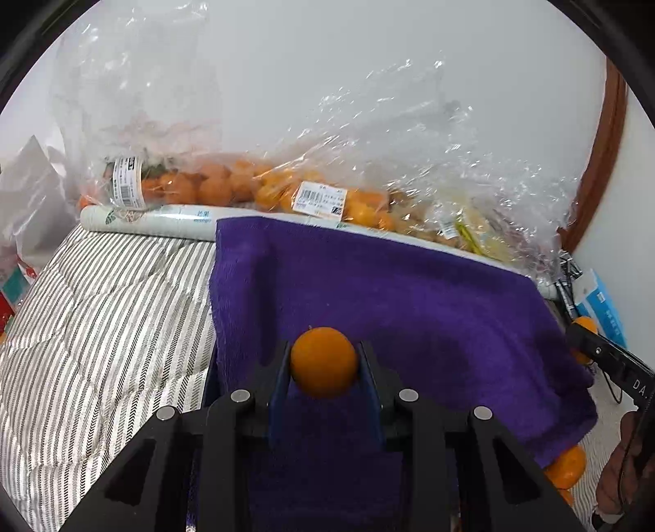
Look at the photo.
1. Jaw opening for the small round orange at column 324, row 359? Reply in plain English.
Just about 2.9 cm.
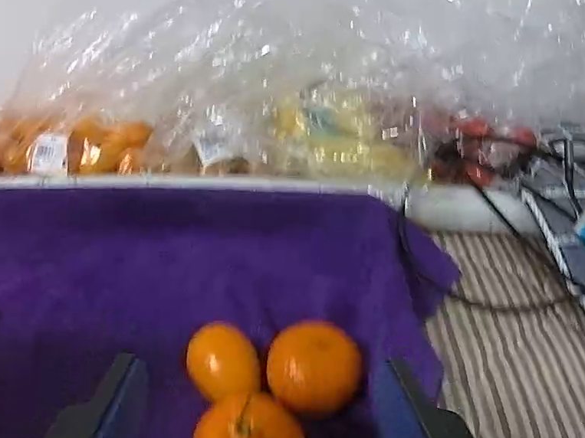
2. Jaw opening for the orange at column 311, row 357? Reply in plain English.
Just about 4.2 cm.
